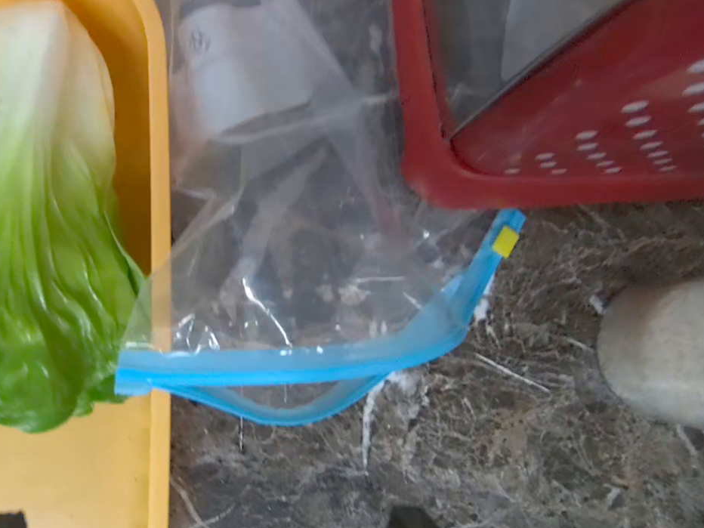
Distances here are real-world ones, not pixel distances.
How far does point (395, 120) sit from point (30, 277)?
0.208m

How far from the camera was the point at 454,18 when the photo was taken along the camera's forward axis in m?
0.261

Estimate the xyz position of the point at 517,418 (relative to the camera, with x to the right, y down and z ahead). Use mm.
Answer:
(79, 74, 298)

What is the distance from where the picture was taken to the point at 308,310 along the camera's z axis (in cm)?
27.7

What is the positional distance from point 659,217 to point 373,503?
0.208 m

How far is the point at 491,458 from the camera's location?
293 mm

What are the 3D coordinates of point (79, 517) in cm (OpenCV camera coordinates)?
(-13.7, 12.1, 23.4)

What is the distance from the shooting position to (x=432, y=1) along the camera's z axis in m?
0.269

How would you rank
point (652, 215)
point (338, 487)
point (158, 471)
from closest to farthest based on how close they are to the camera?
1. point (158, 471)
2. point (338, 487)
3. point (652, 215)

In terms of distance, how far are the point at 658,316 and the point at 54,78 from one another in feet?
0.934

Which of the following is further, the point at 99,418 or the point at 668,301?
the point at 668,301

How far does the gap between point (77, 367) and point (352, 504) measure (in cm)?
15.9

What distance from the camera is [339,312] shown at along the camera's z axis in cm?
28.1

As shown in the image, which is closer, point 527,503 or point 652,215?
point 527,503

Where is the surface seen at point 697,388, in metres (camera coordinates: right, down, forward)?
(0.143, 0.050, 0.275)

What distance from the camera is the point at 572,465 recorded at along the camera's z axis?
0.303m

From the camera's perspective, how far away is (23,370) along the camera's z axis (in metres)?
0.156

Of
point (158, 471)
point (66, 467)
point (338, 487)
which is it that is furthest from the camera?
point (338, 487)

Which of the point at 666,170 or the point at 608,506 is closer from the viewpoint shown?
the point at 666,170

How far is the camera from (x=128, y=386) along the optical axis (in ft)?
0.532

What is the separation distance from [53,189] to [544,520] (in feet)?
0.921

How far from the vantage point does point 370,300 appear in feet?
0.936

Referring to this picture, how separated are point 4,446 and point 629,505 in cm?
32.0
